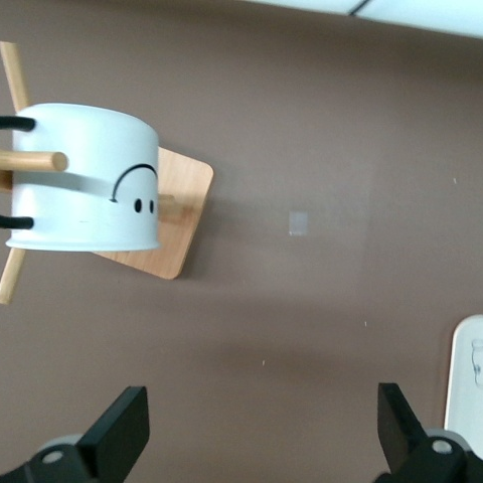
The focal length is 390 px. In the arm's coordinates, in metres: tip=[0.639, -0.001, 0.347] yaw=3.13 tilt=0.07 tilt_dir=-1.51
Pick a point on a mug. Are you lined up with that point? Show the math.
Mug: at (98, 205)
Where the gripper would land: (284, 286)
Offset right in the picture ≈ -0.106 m
Offset up in the picture ≈ 0.088 m
Picture right, in the arm's axes = (cos(yaw), sin(yaw)) = (cos(3.13), sin(3.13)) = (-1.000, 0.012)
Picture up, in the arm's axes = (-sin(yaw), cos(yaw)) = (-0.012, -1.000)
Move = offset right × picture right + offset up × picture up = -0.106 × (-1.000, 0.012) + 0.088 × (-0.012, -1.000) = (0.105, -0.089) m
Goal = tip + move = (0.639, -0.001) + (0.105, -0.089) = (0.744, -0.090) m
Distance to move = √(0.105² + (-0.089)²) = 0.138 m
Lined up (within 0.02 m)? 0.138 ≥ 0.02, so no
